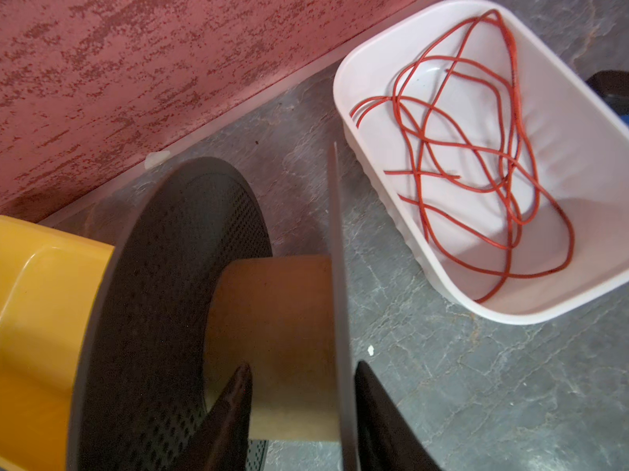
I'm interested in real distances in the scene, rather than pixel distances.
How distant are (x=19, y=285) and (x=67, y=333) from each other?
87 mm

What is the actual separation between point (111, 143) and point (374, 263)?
319 mm

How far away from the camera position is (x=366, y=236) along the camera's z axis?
0.27m

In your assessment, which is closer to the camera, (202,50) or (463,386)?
(463,386)

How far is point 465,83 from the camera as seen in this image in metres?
0.28

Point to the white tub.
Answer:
[599, 183]

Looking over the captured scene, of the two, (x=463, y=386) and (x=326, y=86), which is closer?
(x=463, y=386)

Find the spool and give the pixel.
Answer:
(277, 311)

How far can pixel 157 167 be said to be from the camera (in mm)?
310

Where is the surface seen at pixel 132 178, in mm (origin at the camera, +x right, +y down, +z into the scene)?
(-234, -69, 326)

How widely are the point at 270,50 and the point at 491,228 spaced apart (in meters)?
0.29

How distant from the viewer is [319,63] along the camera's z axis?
1.083ft

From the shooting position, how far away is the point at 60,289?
0.28 metres

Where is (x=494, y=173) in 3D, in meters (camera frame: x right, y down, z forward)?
(0.169, -0.055, 0.259)

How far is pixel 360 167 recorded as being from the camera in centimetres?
28.3

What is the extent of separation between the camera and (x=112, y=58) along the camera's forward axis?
0.22 meters

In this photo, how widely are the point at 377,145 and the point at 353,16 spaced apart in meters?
0.16

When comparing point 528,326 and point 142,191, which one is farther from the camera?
point 142,191

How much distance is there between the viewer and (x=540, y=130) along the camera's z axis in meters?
0.24
